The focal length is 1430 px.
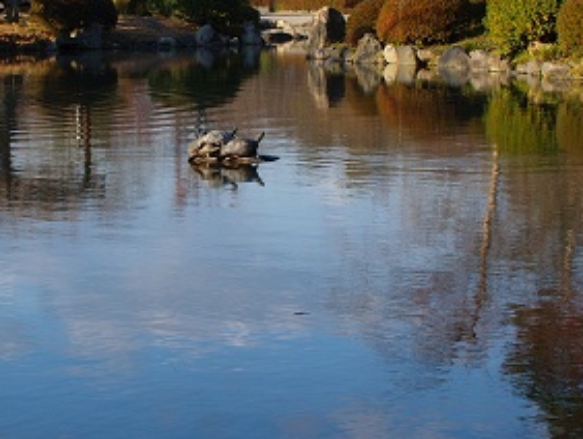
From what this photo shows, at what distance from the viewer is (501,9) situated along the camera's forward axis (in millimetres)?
30171

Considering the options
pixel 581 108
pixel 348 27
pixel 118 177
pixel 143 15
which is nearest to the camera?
pixel 118 177

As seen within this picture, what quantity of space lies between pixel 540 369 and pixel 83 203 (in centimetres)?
545

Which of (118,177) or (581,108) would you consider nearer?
(118,177)

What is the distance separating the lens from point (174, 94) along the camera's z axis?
23481 millimetres

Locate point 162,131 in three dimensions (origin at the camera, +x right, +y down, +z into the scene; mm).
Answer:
(-1554, -1056, 17108)

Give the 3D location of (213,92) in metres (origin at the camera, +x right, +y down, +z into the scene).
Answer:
(-1.31, -2.15, 24.02)

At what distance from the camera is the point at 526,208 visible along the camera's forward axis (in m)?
11.2

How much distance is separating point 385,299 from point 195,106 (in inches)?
514

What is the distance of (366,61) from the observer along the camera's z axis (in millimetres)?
34369

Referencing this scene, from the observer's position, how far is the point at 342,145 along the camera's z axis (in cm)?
1563

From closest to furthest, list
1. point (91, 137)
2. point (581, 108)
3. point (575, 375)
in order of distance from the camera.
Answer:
1. point (575, 375)
2. point (91, 137)
3. point (581, 108)

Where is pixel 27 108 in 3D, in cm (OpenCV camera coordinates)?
(-373, -156, 1999)

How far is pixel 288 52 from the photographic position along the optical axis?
40.3m

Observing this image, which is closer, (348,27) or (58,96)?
(58,96)

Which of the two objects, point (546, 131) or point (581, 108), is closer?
point (546, 131)

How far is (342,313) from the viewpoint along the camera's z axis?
777cm

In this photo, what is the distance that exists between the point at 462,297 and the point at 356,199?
3.58 metres

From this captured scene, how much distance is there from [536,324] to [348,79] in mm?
20676

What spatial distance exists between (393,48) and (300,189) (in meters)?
21.4

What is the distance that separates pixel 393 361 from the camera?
686cm

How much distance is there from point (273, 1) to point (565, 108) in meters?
39.4

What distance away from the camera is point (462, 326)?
24.6ft
